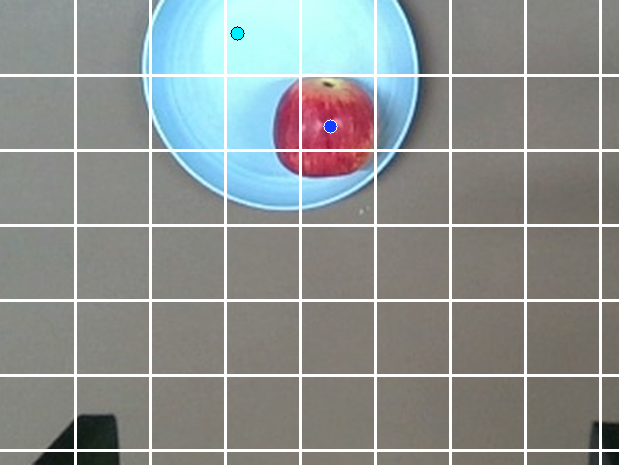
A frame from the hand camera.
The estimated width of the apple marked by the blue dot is 70 millimetres.
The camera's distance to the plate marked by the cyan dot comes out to 585 millimetres.
